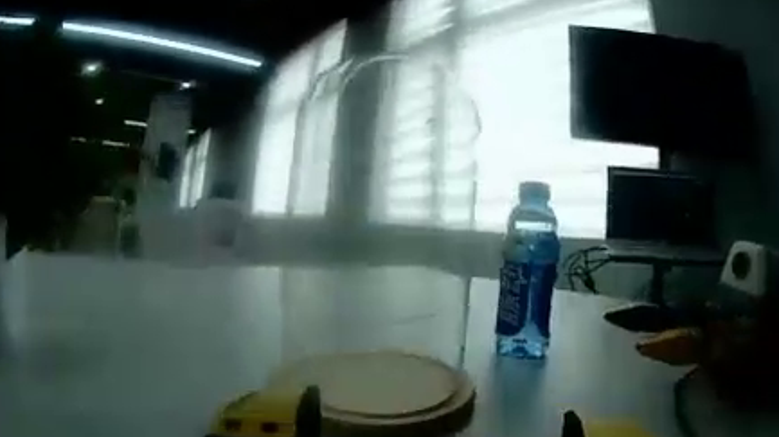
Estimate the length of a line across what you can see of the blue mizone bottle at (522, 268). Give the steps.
Actual size ≈ 6.7 cm
Endpoints: (503, 266), (556, 272)
Apparent size = √((556 - 503)² + (272 - 266)²) = 53 px
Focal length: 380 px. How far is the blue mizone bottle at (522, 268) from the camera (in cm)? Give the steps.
Distance = focal length · actual size / apparent size = 380 · 6.7 / 53 = 48.0 cm
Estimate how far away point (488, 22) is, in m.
1.862
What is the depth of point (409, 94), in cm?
27.3
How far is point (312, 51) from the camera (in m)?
3.259
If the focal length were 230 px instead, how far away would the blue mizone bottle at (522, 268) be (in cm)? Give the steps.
Distance = focal length · actual size / apparent size = 230 · 6.7 / 53 = 29.1 cm
